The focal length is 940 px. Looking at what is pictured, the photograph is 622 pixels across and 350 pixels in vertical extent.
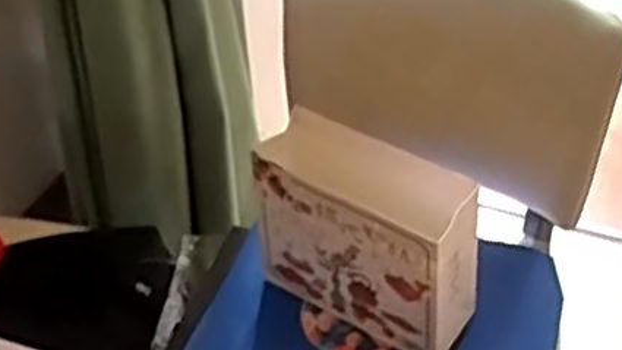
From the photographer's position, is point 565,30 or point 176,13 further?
point 176,13

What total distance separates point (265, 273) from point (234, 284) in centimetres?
4.3

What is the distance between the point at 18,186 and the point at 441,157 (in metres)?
0.907

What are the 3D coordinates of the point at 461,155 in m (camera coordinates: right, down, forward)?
(0.201, -0.025, 1.241)

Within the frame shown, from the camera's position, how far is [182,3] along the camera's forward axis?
1.471 m

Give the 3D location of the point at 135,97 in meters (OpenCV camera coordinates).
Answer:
(-0.285, -0.129, 1.572)

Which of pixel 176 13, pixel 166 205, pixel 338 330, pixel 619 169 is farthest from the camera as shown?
pixel 619 169

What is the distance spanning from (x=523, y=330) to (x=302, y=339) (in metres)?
0.271

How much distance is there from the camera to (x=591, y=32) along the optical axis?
3.496ft

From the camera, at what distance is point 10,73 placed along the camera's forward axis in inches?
69.70

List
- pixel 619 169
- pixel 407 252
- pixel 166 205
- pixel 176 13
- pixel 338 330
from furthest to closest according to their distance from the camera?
pixel 619 169, pixel 166 205, pixel 176 13, pixel 338 330, pixel 407 252

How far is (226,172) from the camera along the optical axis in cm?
161.2

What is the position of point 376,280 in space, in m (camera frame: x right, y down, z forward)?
(0.077, 0.121, 1.094)

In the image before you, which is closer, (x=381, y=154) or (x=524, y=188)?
(x=381, y=154)

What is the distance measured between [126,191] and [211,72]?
284 millimetres

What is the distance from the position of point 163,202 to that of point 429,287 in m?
0.743

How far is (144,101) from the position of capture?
1578mm

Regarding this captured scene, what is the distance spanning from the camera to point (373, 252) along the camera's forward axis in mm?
1063

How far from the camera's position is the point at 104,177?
1.686 meters

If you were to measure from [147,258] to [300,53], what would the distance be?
0.352 m

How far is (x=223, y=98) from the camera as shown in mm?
1557

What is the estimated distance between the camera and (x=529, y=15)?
1.088 meters

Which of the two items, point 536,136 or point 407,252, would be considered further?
point 536,136
